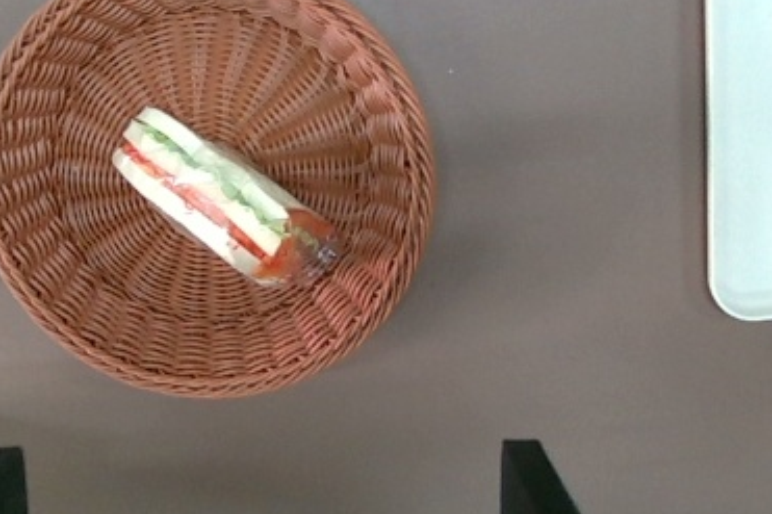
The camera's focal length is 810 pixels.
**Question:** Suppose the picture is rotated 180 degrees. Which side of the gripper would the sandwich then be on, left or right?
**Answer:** right

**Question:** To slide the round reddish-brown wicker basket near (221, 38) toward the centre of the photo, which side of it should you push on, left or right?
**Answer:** left

